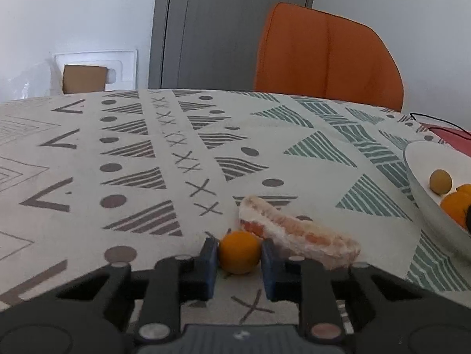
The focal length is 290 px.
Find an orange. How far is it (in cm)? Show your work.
Position in the image: (240, 248)
Edge pixels: (239, 231), (239, 274)
Span in the image = 274 − 231 = 43 px
Actual span ≈ 2.3 cm
Distance = focal length × actual span ÷ span in the image = 290 × 2.3 ÷ 43 = 15.5 cm
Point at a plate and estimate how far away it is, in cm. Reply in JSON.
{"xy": [424, 157], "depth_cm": 28.4}
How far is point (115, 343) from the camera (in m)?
0.05
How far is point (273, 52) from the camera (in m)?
0.59
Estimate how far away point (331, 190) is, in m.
0.24
